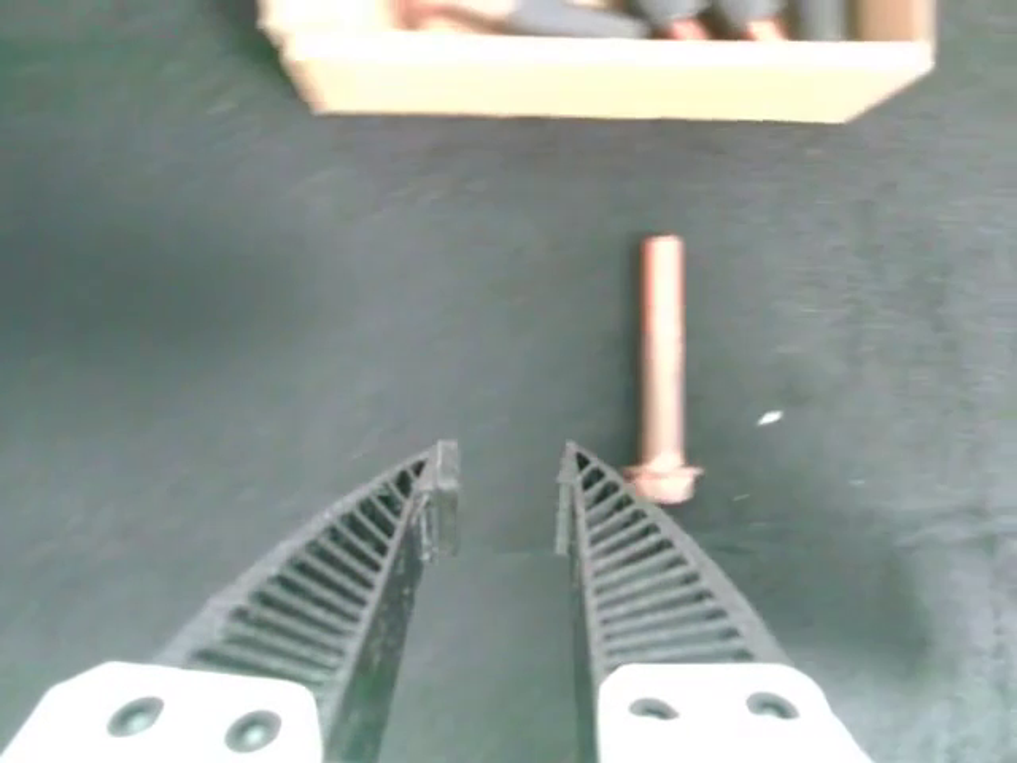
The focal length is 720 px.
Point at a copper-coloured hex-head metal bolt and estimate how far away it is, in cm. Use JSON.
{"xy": [665, 480], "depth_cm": 19.1}
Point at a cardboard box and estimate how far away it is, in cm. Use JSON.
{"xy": [351, 62], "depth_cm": 16.3}
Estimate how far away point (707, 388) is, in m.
0.21
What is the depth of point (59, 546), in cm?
19.6
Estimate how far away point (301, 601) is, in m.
0.09
